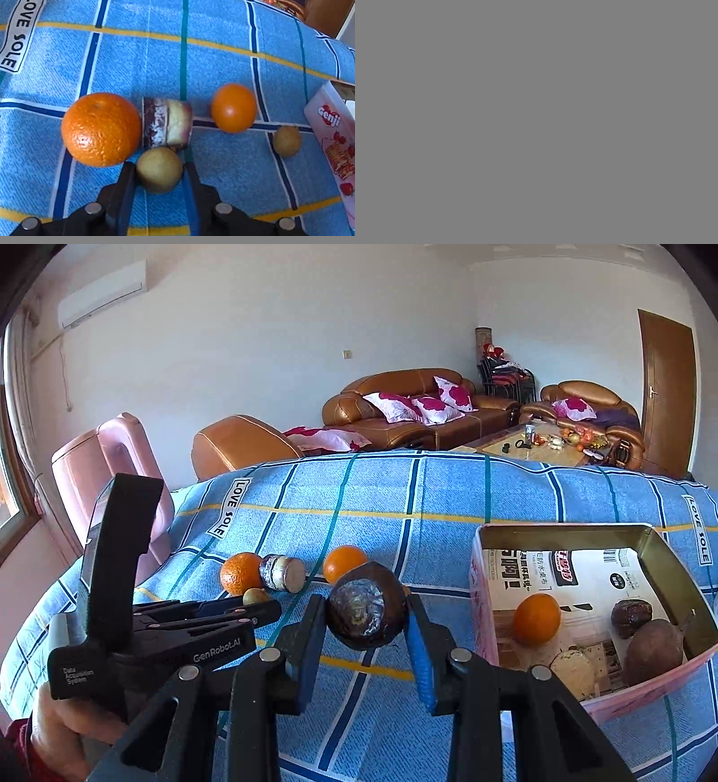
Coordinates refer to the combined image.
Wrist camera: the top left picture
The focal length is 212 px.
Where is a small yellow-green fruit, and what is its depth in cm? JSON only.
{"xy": [159, 173], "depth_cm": 10.6}
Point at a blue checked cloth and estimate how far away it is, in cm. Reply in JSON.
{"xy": [129, 45], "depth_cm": 17.6}
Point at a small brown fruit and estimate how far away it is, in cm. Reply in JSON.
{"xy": [286, 140], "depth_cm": 14.2}
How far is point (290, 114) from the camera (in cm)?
18.6
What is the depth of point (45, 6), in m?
0.165
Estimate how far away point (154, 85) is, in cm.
17.1
